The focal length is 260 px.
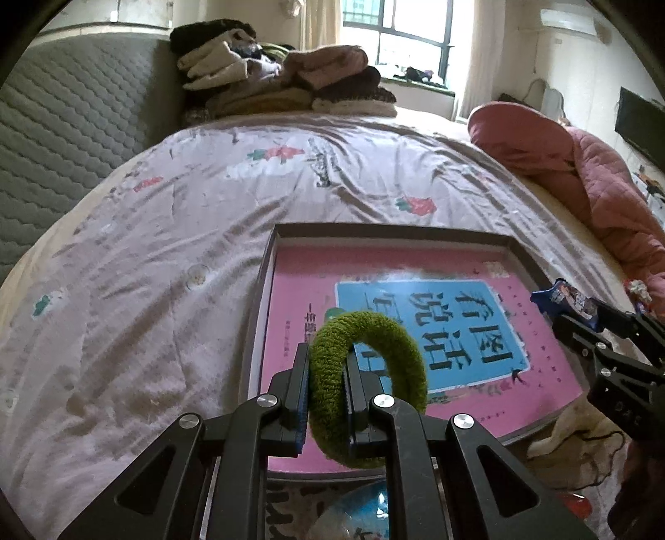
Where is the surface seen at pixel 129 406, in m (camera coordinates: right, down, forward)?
(-0.151, 0.092, 0.134)

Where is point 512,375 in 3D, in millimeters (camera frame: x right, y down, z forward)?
(154, 76, 165)

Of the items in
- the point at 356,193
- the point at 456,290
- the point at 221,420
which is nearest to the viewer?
the point at 221,420

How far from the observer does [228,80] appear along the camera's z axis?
759 mm

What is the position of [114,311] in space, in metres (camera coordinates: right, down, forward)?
(-0.210, 0.027, 0.186)

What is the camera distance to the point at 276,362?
17.6 centimetres

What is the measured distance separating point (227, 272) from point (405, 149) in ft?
1.657

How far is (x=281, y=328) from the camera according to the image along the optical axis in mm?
197

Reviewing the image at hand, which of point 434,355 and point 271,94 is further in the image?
point 271,94

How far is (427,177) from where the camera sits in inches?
16.80

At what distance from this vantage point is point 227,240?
0.867 feet

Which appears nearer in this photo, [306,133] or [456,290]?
[456,290]

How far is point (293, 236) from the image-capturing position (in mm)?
261

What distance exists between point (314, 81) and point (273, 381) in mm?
1126

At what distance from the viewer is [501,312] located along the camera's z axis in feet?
0.705

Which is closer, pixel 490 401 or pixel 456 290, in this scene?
pixel 490 401

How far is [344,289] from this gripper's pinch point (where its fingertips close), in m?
0.106

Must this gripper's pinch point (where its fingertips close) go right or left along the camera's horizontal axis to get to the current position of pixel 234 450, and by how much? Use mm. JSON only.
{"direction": "left", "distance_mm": 25}

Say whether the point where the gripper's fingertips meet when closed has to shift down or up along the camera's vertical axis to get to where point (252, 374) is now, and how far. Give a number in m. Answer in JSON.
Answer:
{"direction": "down", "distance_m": 0.023}

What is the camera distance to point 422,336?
7.67 inches

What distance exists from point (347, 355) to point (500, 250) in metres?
0.284

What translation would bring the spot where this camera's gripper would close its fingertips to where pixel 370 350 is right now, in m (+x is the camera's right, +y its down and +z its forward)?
(0.032, 0.014, 0.055)

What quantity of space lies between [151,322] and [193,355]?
2.25 inches

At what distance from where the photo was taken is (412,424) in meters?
0.067

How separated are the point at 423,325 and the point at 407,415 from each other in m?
0.143

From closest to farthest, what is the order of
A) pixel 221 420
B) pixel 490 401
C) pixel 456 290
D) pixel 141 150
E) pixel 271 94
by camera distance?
pixel 221 420, pixel 490 401, pixel 456 290, pixel 141 150, pixel 271 94

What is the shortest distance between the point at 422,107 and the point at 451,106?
369 mm
